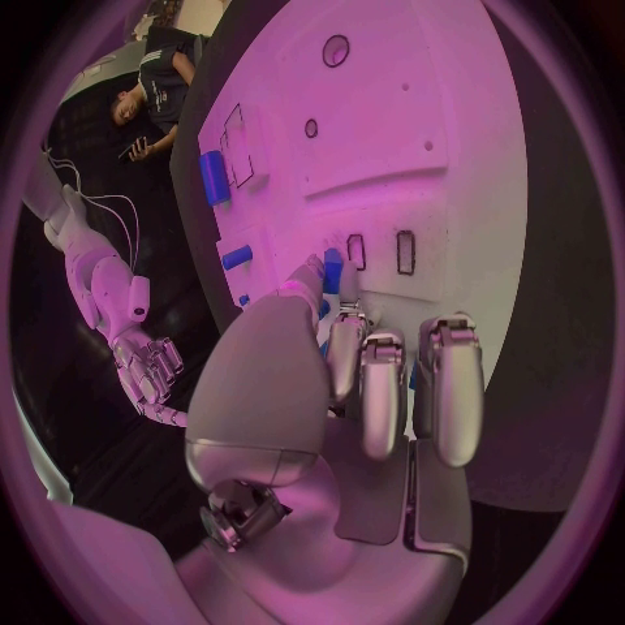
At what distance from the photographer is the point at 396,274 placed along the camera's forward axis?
11.4cm

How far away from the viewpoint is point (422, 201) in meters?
0.087

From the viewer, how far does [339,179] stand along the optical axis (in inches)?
4.39

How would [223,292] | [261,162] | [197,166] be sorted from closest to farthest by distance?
[261,162] < [197,166] < [223,292]

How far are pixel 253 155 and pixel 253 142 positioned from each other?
0.039 ft

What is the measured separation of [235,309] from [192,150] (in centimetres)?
29.8

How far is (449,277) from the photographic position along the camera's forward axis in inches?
3.82

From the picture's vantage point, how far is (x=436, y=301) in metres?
0.103

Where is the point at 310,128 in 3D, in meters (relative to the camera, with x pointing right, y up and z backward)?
(-0.004, 0.113, -0.106)

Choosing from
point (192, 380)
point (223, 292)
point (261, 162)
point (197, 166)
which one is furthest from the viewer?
point (192, 380)

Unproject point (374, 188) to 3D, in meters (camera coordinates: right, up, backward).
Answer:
(0.040, 0.069, -0.106)

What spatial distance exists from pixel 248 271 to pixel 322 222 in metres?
0.137

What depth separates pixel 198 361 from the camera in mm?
1009

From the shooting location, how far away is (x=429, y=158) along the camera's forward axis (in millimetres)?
73

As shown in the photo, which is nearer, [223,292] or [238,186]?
[238,186]

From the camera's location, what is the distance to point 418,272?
10.4 cm

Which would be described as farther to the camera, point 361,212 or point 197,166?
point 197,166

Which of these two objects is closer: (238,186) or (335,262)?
(335,262)

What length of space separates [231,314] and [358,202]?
374 mm

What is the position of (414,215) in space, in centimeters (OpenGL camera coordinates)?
(6.1, 4.9, -9.3)

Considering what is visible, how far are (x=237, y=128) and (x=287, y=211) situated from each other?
9.5cm

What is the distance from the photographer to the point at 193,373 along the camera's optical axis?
0.982 meters

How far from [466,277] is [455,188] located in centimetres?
4.6
